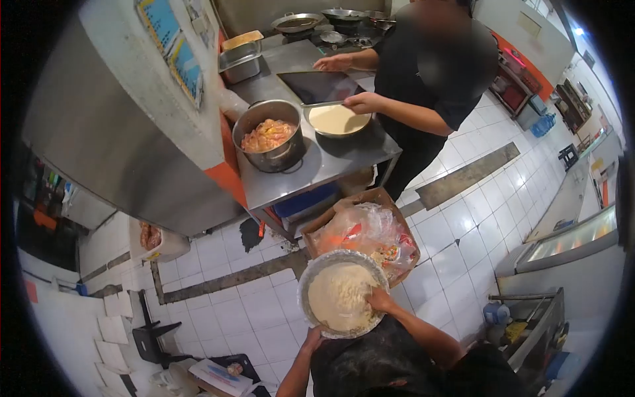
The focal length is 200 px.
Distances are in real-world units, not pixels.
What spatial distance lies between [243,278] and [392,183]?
129.3 cm

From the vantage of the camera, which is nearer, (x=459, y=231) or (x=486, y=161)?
(x=459, y=231)

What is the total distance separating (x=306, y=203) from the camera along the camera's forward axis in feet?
4.23

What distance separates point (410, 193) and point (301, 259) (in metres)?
1.06

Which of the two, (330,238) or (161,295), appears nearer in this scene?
(330,238)

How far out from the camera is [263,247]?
154.5cm

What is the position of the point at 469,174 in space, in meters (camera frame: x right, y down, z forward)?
(1.556, -0.272, 1.738)

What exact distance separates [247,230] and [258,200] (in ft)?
3.14

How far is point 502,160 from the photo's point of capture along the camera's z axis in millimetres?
1758

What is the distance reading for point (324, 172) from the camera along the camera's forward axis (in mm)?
767

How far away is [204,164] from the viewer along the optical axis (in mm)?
590

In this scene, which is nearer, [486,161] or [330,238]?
[330,238]

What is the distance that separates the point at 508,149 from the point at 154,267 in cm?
454.7

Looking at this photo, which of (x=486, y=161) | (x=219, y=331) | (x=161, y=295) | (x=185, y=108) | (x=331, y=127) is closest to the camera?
(x=185, y=108)

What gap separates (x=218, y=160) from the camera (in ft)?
1.98

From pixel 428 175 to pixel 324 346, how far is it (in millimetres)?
1630

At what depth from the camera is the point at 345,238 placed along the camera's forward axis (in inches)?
33.68

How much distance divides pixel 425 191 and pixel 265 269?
5.011 feet

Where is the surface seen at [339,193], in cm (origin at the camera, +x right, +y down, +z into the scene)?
(9.8, -3.7, 129.4)

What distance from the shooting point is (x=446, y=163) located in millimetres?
1706

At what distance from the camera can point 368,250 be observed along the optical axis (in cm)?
85.0

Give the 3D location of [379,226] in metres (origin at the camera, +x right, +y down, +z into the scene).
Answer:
(0.239, 0.117, 0.848)

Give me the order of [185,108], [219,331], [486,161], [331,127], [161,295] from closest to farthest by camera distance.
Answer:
[185,108], [331,127], [219,331], [161,295], [486,161]
